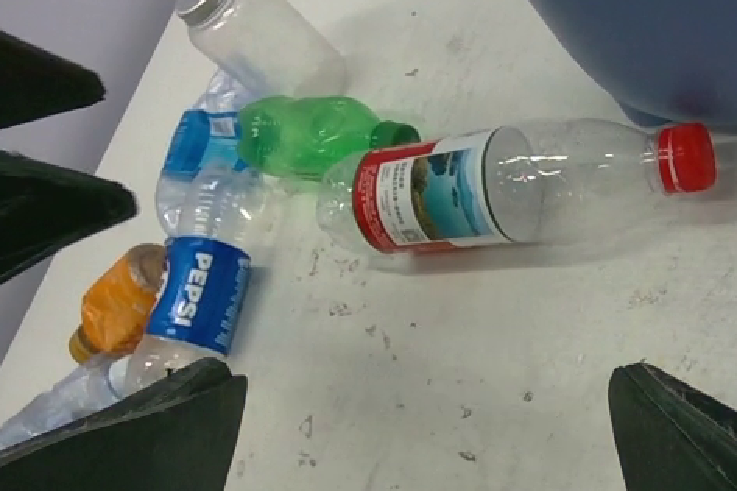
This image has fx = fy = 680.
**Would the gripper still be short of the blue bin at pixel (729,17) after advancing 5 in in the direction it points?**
yes

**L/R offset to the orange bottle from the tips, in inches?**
left 9.5 in

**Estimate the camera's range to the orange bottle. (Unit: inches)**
~20.4 in

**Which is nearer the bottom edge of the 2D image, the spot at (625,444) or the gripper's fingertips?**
the spot at (625,444)

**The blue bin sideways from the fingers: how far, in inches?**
right 4.4 in

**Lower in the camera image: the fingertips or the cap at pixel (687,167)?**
the fingertips

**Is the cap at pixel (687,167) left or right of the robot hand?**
right

